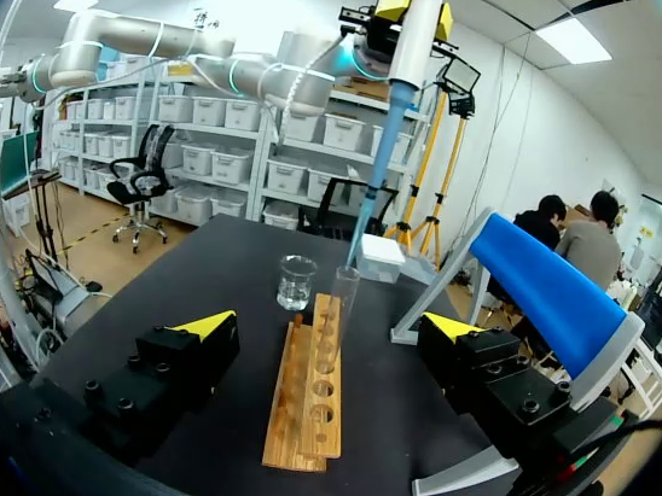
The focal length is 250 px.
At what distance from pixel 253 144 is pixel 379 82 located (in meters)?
1.225

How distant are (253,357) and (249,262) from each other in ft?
0.875

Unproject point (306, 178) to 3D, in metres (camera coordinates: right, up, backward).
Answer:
(-0.196, 0.551, -1.954)

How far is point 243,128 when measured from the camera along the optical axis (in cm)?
172.4

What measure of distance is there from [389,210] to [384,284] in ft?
4.946

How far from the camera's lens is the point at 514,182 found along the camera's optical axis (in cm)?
219.1

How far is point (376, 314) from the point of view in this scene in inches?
19.44

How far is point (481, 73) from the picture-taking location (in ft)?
5.772

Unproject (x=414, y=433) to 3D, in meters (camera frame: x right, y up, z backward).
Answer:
(0.110, -0.250, -0.259)

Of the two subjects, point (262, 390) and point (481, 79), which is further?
point (481, 79)

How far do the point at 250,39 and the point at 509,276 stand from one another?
276.6 cm

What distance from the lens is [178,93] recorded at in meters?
1.891

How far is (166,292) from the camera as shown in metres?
0.389

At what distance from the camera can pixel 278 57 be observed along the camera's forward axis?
4.768 feet

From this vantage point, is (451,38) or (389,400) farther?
(451,38)

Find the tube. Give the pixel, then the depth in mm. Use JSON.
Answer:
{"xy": [346, 293], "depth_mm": 204}

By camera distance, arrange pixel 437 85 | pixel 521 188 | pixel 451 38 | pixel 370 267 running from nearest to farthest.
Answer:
pixel 370 267
pixel 437 85
pixel 451 38
pixel 521 188

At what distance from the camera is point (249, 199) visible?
1.953 m
